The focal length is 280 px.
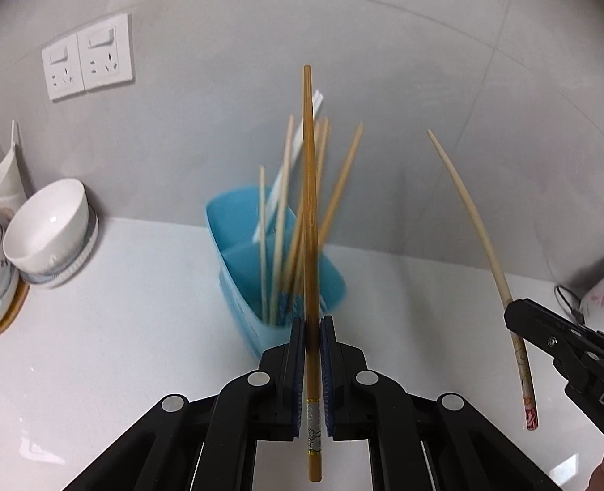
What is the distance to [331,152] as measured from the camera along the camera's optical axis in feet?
0.99

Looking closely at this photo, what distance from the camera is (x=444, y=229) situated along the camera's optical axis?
37.1cm

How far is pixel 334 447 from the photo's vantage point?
0.23 metres

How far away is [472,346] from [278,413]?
376 millimetres

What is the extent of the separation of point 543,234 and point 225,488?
1.800 ft

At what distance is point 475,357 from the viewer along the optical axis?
1.024ft

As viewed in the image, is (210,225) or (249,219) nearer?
(210,225)

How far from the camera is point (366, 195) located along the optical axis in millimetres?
343

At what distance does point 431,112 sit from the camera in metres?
0.25

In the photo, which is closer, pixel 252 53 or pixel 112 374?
pixel 252 53

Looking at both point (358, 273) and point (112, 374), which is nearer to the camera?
point (112, 374)

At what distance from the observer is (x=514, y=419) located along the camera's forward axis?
0.24 metres

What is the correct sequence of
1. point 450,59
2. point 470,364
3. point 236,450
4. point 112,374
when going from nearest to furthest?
point 236,450
point 450,59
point 112,374
point 470,364

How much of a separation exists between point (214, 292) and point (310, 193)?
0.25 metres

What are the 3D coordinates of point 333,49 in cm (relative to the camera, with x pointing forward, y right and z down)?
(21.4, 2.9, -19.0)

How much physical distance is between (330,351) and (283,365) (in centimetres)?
1.8

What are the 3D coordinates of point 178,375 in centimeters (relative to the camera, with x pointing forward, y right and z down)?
(26.5, -14.3, 14.6)

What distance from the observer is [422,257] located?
0.42m

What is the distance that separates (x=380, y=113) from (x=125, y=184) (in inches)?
14.45

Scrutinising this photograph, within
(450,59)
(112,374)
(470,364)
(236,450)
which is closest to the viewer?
(236,450)

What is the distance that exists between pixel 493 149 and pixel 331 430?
34.8 centimetres

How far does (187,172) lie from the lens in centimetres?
33.4

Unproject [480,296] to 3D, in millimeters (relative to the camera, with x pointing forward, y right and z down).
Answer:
(387, 304, 82)
